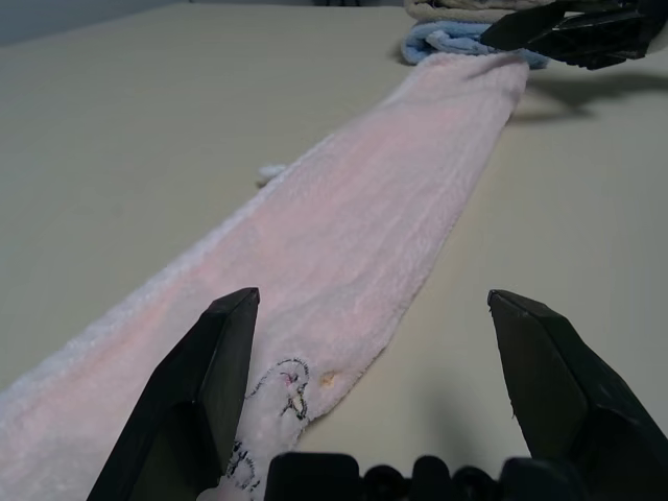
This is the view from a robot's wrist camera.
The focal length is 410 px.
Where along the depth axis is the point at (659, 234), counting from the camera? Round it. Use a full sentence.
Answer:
The depth of the point at (659, 234) is 9 in.
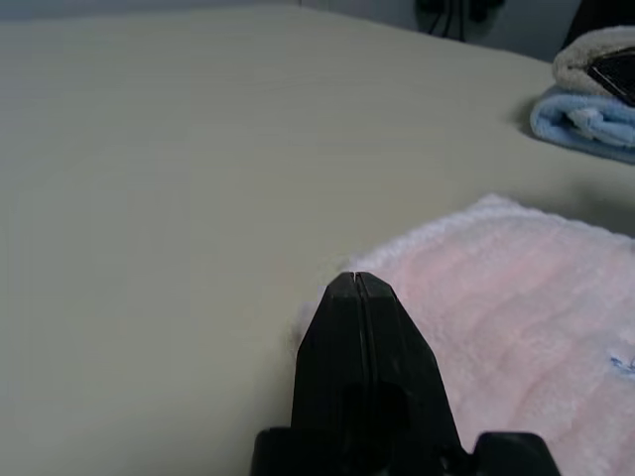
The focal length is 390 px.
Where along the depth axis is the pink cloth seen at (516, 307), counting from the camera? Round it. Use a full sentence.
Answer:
The depth of the pink cloth seen at (516, 307) is 5 in.
